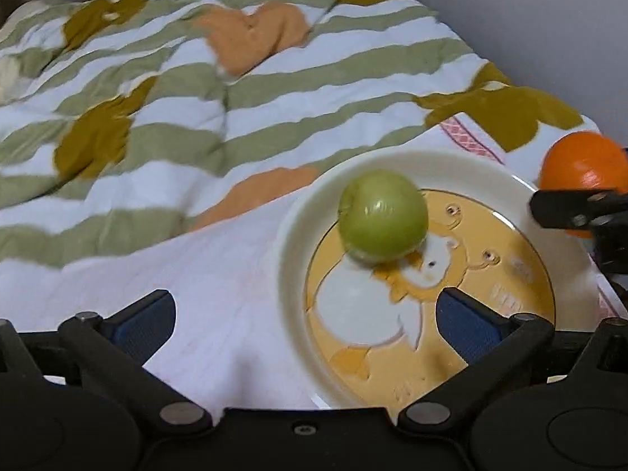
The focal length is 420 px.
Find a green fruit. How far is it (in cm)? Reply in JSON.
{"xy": [383, 215], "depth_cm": 23.0}
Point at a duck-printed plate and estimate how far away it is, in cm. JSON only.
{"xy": [299, 233], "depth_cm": 24.7}
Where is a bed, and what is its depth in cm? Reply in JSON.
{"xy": [205, 285], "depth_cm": 25.7}
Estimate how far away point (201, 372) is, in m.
0.221
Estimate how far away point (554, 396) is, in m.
0.059
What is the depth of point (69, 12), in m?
0.882
